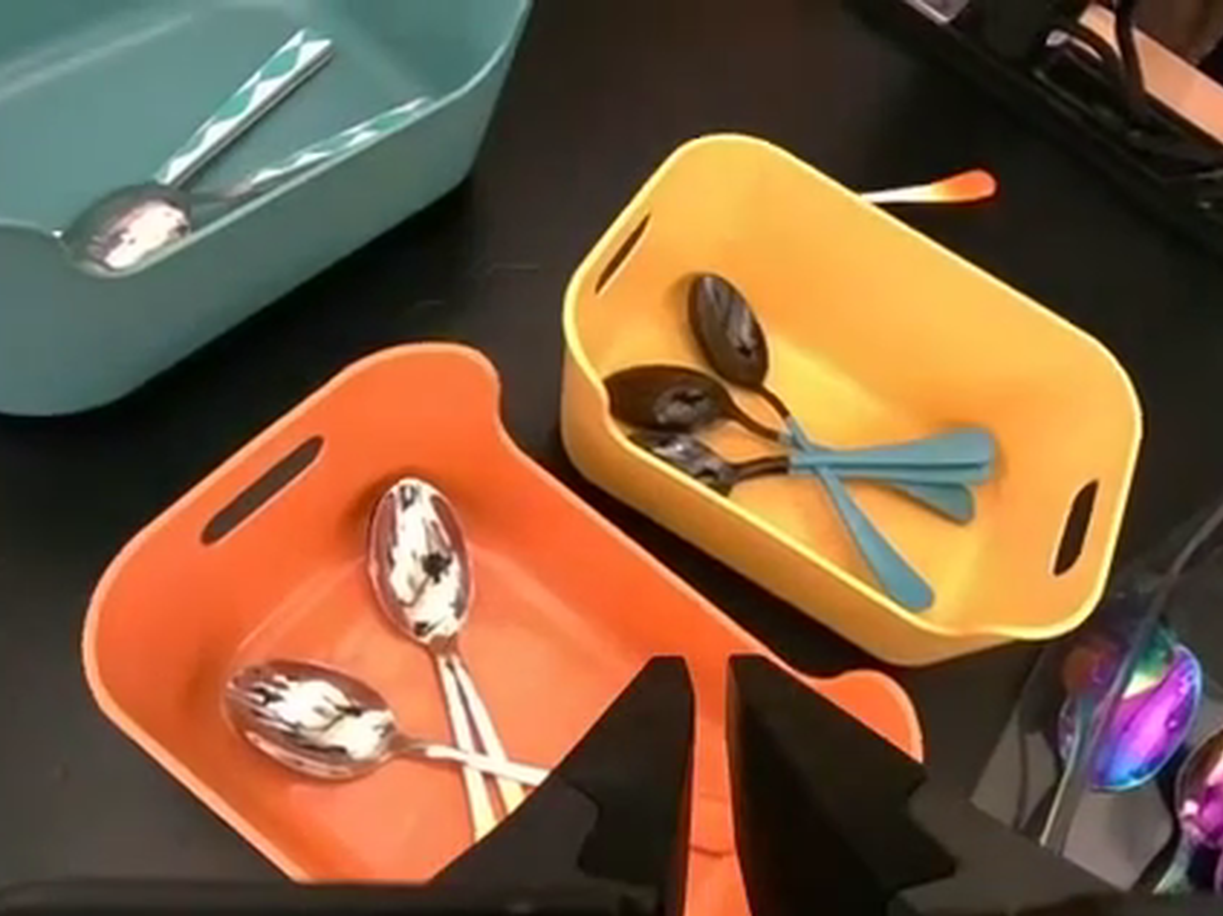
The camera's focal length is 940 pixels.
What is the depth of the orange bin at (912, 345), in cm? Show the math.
True size ≈ 15.1 cm
Edges: (749, 579), (948, 253)
Size in the image = √((948 - 749)² + (579 - 253)²) = 382 px
Distance from the camera = focal length · true size / size in the image = 940 · 15.1 / 382 = 37.2 cm
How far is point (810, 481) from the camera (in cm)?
39.2
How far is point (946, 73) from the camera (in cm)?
56.1
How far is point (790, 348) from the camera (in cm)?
42.2
